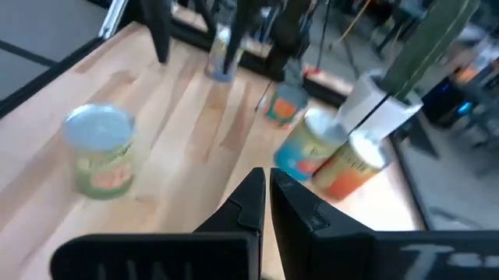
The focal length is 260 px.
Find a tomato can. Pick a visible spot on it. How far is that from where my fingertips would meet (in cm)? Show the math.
Where the fingertips would meet: at (271, 182), depth ≈ 10.9 cm
Tomato can: at (357, 162), depth ≈ 33.8 cm
Ahead = object depth - fingertip depth = 33.8 - 10.9 = 22.9 cm
Right of the fingertips ≈ 13.6 cm
Down from the fingertips ≈ 1.3 cm
Straight-line distance = sqrt(ahead^2 + right^2 + down^2) = sqrt(22.9^2 + 13.6^2 + 1.3^2) = 26.7 cm
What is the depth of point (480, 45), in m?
3.622
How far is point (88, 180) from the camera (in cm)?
28.5
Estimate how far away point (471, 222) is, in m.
2.059
